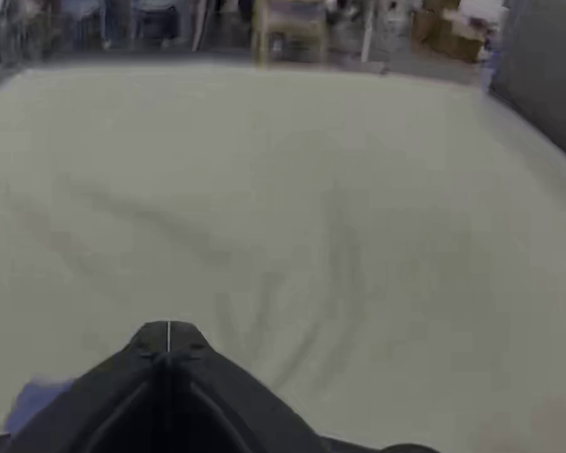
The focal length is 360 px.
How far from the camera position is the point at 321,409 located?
370mm

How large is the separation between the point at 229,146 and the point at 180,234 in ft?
0.977

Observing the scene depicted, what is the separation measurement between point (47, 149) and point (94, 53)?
3018 millimetres

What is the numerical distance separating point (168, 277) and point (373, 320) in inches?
11.16

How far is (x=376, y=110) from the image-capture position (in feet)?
3.365

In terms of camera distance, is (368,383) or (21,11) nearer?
(368,383)

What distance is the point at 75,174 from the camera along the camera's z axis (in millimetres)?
602

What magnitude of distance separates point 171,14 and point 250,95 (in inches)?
87.98

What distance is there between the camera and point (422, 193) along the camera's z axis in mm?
722

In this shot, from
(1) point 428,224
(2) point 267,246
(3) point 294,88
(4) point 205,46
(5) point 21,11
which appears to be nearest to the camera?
(2) point 267,246

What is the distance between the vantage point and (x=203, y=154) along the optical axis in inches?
28.19

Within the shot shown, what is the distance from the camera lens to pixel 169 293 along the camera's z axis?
449 mm

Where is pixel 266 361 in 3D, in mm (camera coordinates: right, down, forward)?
(-12, 158, 403)

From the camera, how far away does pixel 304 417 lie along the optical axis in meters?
0.359

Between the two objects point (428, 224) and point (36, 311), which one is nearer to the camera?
point (36, 311)

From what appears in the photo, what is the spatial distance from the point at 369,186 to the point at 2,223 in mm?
688

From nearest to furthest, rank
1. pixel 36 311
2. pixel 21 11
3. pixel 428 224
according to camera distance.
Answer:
pixel 36 311
pixel 428 224
pixel 21 11

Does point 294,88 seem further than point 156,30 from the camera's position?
No

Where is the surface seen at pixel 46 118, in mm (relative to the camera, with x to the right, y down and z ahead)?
(-615, -280, 759)

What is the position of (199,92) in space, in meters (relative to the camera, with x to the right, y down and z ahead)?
(-0.234, -0.397, 0.979)

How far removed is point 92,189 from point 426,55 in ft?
16.422

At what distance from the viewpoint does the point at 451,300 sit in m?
0.516

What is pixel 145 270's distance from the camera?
469 millimetres
